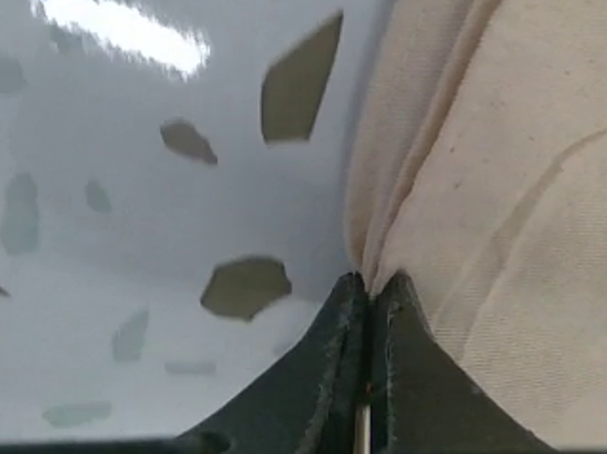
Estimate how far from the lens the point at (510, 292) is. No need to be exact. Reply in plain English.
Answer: The distance between the lens and the point at (510, 292) is 15 centimeters.
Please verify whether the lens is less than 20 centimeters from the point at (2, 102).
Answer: Yep
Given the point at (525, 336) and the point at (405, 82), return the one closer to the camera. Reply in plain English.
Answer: Looking at the point at (525, 336) and the point at (405, 82), the camera sits closer to the point at (405, 82).
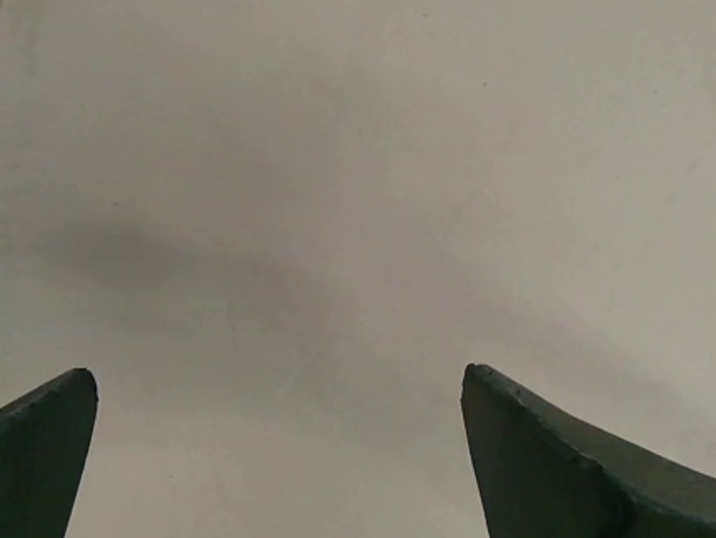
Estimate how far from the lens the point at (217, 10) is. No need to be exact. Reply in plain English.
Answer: The distance between the lens and the point at (217, 10) is 20 centimeters.
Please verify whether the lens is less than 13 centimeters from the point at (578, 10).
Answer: Nope
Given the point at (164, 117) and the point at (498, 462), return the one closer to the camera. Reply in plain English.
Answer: Looking at the point at (164, 117) and the point at (498, 462), the camera sits closer to the point at (498, 462).
